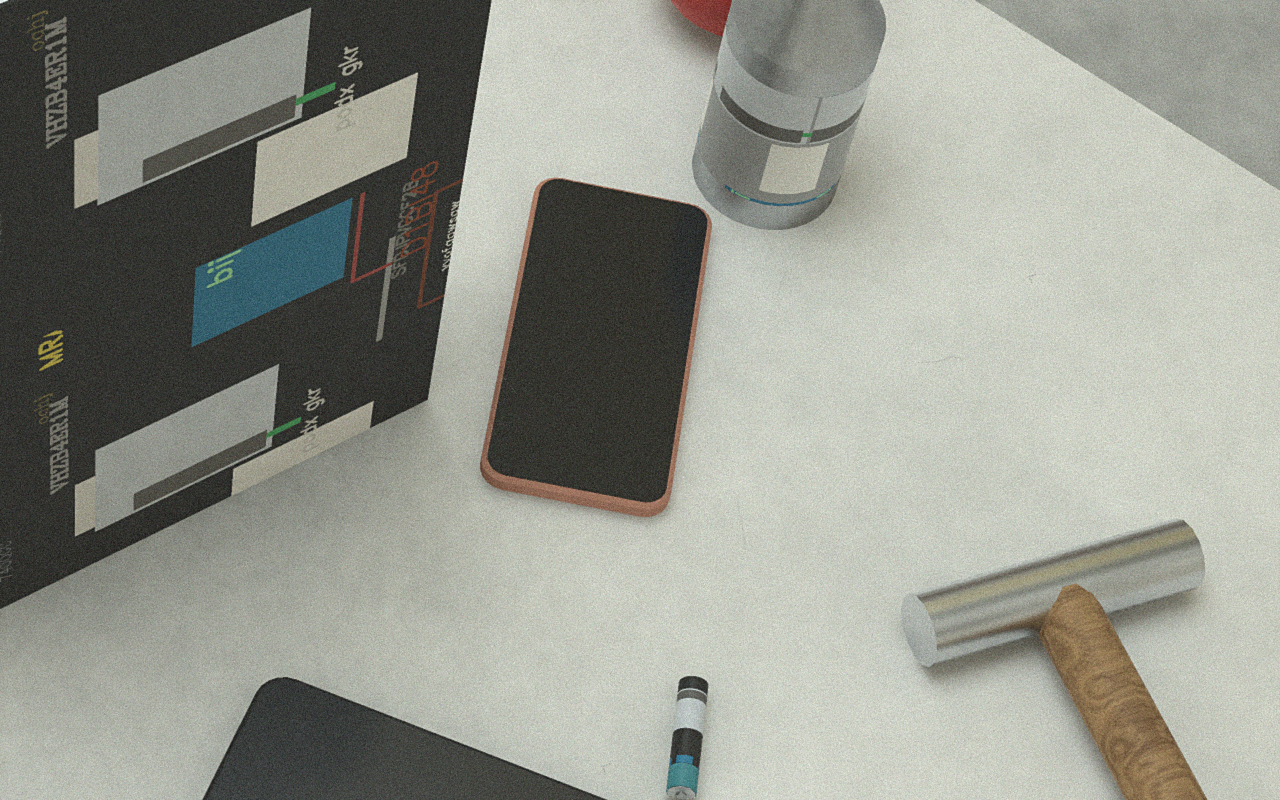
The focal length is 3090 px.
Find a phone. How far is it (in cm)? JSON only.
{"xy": [598, 348], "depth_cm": 115.2}
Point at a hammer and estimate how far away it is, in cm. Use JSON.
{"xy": [1078, 638], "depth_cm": 109.0}
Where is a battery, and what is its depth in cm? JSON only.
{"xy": [687, 738], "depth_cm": 105.9}
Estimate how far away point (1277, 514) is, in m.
1.165
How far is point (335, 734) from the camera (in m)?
1.043
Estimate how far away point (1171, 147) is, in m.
1.264
